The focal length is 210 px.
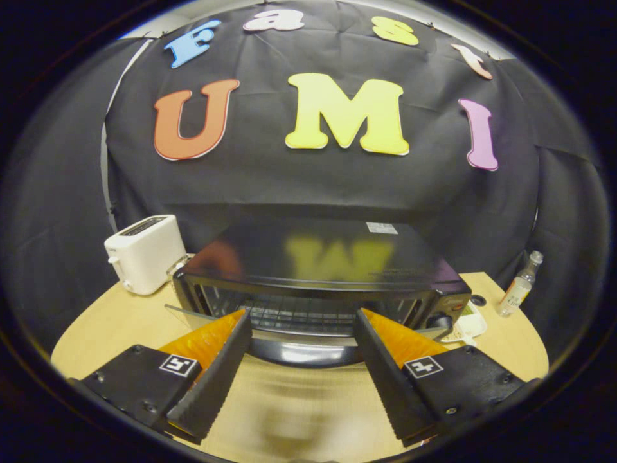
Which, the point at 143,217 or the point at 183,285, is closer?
the point at 183,285

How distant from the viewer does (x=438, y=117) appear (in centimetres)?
46.3

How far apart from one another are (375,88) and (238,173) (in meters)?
0.52

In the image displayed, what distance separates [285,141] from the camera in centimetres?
53.2

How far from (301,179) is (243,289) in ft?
1.44

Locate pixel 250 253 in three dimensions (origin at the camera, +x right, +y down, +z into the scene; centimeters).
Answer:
(-7.3, 3.1, 25.4)

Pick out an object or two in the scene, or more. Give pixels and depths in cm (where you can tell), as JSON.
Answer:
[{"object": "toaster oven", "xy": [314, 270], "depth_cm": 22.0}, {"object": "small bottle", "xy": [520, 286]}, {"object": "table", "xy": [276, 412]}]

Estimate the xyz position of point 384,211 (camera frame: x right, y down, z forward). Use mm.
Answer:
(219, -66, 573)

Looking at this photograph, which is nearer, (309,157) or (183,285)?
(183,285)

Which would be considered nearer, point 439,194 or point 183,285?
point 183,285

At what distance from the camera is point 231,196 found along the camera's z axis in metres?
0.57

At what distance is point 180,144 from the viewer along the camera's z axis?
0.51 meters

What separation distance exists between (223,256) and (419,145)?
616 millimetres

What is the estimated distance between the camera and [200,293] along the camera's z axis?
0.21 metres

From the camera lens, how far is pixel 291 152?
0.54 meters

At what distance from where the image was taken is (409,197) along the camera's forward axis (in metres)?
0.56

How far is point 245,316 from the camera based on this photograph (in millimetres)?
135

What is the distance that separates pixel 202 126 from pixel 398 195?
647mm
